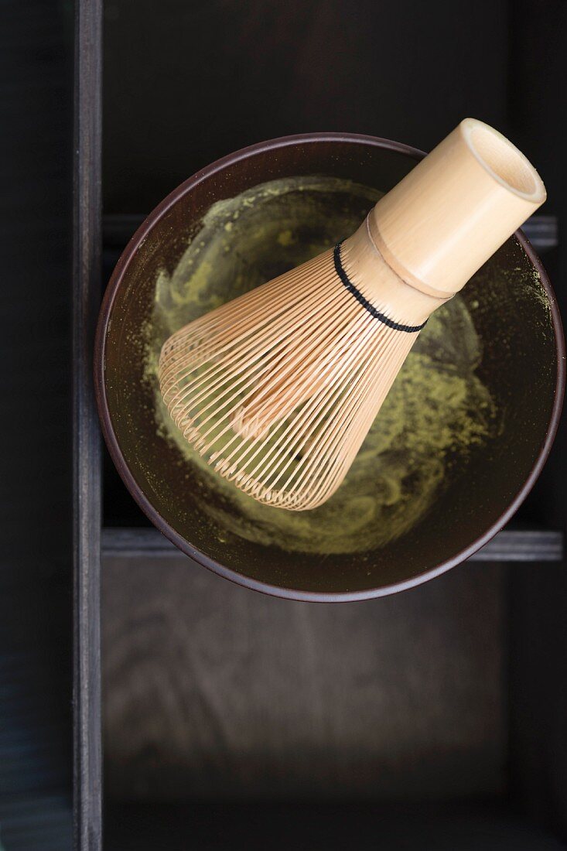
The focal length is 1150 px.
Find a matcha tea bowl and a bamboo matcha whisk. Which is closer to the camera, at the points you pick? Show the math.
Matcha tea bowl: at (421, 423), depth ~ 32.3 cm
Bamboo matcha whisk: at (339, 326), depth ~ 28.1 cm
Comparison: 28.1 < 32.3
Closer to the camera: bamboo matcha whisk
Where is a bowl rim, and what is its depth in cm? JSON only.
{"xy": [148, 504], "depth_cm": 28.4}
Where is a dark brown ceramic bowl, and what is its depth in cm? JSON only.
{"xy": [455, 508], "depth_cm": 30.9}
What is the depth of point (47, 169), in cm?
34.9
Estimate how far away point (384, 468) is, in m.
0.32
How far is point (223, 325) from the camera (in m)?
0.30
